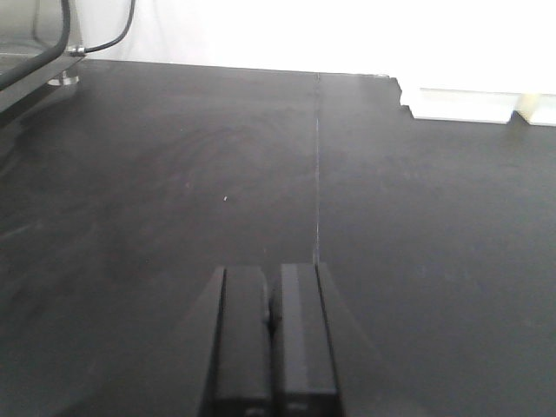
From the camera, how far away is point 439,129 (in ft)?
1.92

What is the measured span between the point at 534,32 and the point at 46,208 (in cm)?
77.4

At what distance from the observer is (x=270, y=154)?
0.51 meters

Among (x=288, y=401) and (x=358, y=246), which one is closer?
(x=288, y=401)

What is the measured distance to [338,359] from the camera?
76 millimetres

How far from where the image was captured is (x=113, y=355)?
0.901ft

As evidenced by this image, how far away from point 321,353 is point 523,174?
49.6cm

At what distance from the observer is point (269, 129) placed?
574 mm

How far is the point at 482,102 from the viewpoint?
58.6 cm

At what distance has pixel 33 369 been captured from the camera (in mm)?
265

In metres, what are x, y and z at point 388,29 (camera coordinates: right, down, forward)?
(0.207, -0.279, 0.754)

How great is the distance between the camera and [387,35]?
0.76 meters

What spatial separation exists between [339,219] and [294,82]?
15.52 inches

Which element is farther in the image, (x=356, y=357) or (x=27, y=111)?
(x=27, y=111)

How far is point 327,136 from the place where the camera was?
55.7 centimetres

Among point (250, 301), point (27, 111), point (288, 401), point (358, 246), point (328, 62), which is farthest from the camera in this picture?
point (328, 62)

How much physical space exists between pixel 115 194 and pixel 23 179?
10.3 cm

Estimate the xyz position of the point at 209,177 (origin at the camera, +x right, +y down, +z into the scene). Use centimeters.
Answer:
(-6.4, -1.2, 46.2)

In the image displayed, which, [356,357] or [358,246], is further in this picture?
[358,246]

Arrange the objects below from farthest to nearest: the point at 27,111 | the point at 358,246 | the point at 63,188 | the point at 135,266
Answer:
the point at 27,111 → the point at 63,188 → the point at 358,246 → the point at 135,266

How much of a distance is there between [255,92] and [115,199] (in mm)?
339

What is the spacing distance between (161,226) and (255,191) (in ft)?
0.34

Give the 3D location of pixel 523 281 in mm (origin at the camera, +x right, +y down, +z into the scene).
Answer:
(200, 73, 342)
